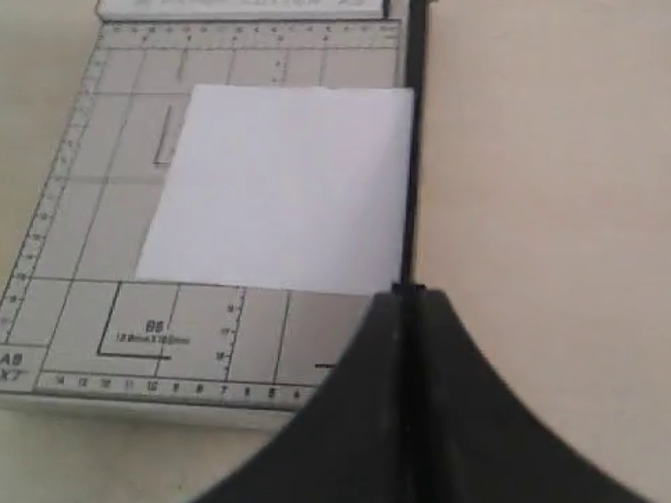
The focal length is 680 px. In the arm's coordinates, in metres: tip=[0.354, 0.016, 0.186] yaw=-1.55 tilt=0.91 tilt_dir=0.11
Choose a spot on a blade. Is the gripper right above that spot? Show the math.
Blade: at (416, 116)
Going straight down, the gripper lands at: (449, 480)
Offset right in the image ~ -0.011 m
Offset up in the image ~ 0.159 m
Image right, in the arm's axes = (cos(yaw), sin(yaw)) = (cos(-1.55), sin(-1.55)) = (0.021, -1.000)
Image up, in the arm's axes = (-sin(yaw), cos(yaw)) = (1.000, 0.021)
Move = offset right * image right + offset up * image up = -0.011 * (0.021, -1.000) + 0.159 * (1.000, 0.021) = (0.159, 0.014) m
Goal = tip + move = (0.354, 0.016) + (0.159, 0.014) = (0.513, 0.030) m
Length of the move = sqrt(0.159**2 + 0.014**2) = 0.160 m
Lined up (within 0.02 m)? 0.160 >= 0.02, so no
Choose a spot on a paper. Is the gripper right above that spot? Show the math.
Paper: at (281, 188)
Going straight down, the gripper lands at: (449, 480)
Offset right in the image ~ -0.075 m
Offset up in the image ~ 0.123 m
Image right, in the arm's axes = (cos(yaw), sin(yaw)) = (cos(-1.55), sin(-1.55)) = (0.021, -1.000)
Image up, in the arm's axes = (-sin(yaw), cos(yaw)) = (1.000, 0.021)
Move = offset right * image right + offset up * image up = -0.075 * (0.021, -1.000) + 0.123 * (1.000, 0.021) = (0.121, 0.078) m
Goal = tip + move = (0.354, 0.016) + (0.121, 0.078) = (0.475, 0.094) m
Length of the move = sqrt(0.121**2 + 0.078**2) = 0.144 m
Lined up (within 0.02 m)? 0.144 >= 0.02, so no
